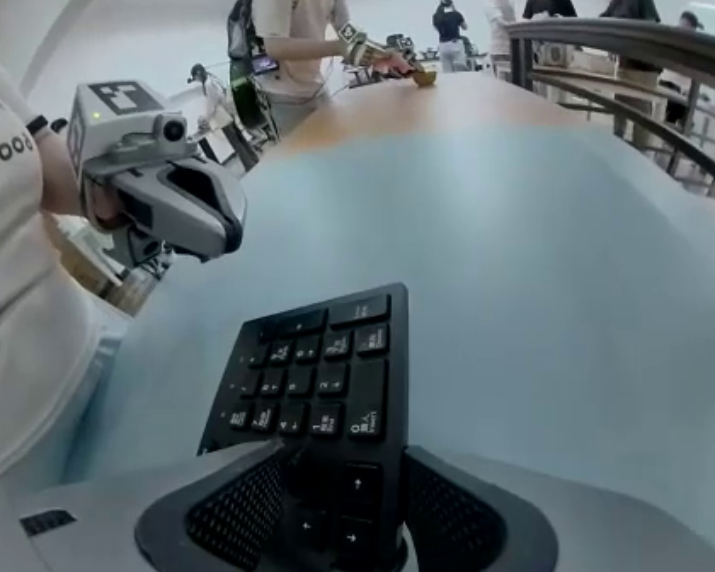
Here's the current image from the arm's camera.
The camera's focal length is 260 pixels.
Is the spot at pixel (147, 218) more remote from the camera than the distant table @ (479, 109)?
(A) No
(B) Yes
(A) No
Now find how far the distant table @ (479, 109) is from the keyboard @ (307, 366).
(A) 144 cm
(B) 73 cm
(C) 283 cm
(B) 73 cm
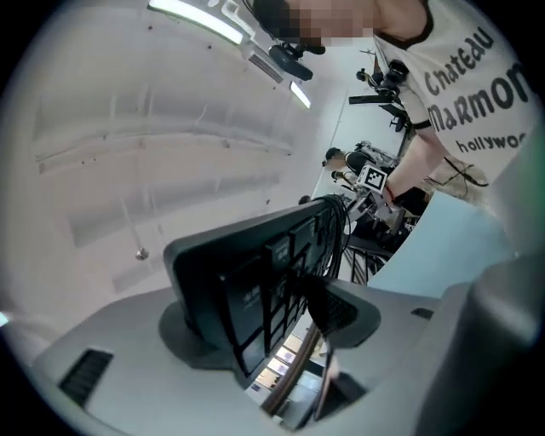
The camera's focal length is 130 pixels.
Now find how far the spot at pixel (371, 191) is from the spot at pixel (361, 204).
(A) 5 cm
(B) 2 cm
(A) 5 cm
